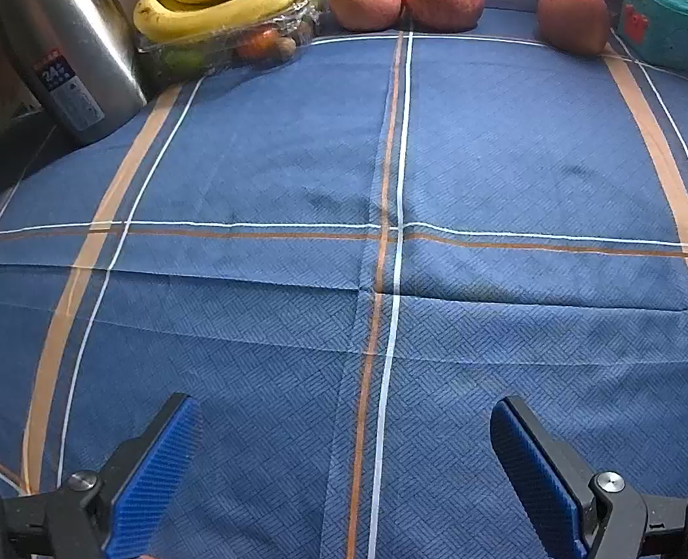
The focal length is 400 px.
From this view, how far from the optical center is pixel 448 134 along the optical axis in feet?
0.86

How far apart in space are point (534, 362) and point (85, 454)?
0.26m

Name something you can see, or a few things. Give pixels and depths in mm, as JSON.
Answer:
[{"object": "steel thermos jug", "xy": [67, 27], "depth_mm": 243}]

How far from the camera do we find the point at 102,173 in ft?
1.03

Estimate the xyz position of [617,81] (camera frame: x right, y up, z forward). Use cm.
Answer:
(24.7, 18.0, 26.8)

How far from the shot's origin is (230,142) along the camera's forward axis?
0.966 feet

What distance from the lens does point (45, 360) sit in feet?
0.75

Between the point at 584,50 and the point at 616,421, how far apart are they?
324 millimetres

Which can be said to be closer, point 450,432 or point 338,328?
point 450,432

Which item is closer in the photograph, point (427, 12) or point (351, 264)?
point (351, 264)

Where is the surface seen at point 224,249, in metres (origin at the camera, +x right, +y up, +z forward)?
(-0.076, 0.019, 0.245)

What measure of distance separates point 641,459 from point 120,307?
322 mm

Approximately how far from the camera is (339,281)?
0.22 m

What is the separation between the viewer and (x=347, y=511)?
16.4cm

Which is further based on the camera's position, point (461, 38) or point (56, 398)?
point (461, 38)

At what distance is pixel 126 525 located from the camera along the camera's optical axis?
0.201 ft

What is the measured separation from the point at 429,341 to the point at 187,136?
260 millimetres

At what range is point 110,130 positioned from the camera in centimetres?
34.1
